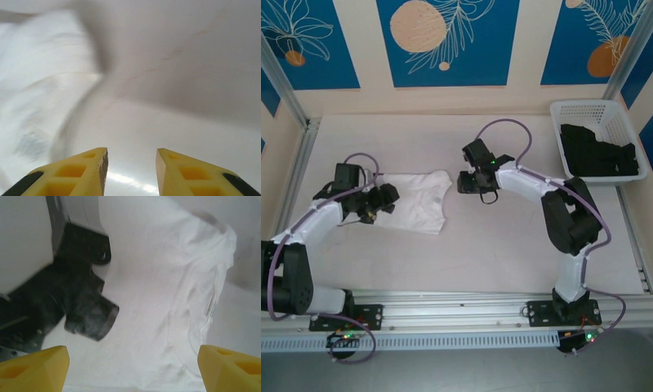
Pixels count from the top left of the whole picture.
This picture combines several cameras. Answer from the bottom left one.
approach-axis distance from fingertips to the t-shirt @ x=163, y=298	4.4 in
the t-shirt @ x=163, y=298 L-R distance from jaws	right 1.5 in
